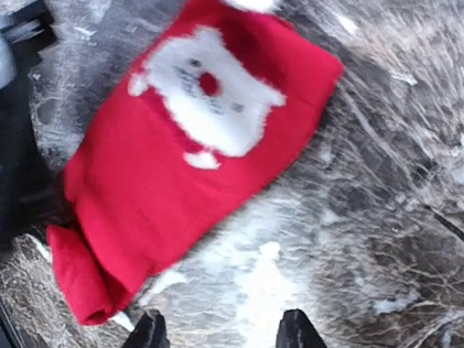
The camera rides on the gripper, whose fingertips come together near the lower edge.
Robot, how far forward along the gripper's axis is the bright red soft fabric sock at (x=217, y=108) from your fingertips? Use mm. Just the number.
85
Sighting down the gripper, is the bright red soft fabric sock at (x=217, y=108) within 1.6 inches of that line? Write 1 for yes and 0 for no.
1
